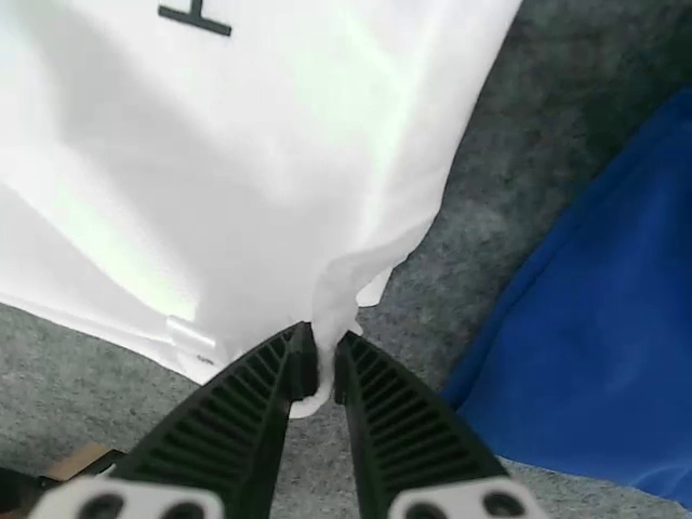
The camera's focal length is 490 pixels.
(1) Taking point (376,359) as the reference, how far behind it is point (224,287) in depth in m? Digits only.
Solution: 0.055
(2) What's the distance to point (227,47) from the camera position in m? Digits only.
Solution: 0.132
(3) Please tell me the depth of point (474,194) as seen from the camera. Measure in m. Digits only.
Solution: 0.154
(4) How far back from the lens is point (138,127) in m? Digits only.
Solution: 0.150
(5) Compute the depth of point (629,80) in camera coordinates. Measure in m. Digits only.
Solution: 0.131
(6) Tell me the distance between the camera and point (2,209). Measure in m. Digits only.
Solution: 0.169
(7) Judging from the image, how far is point (629,80) from point (2,209) in m? Digits only.
Solution: 0.202
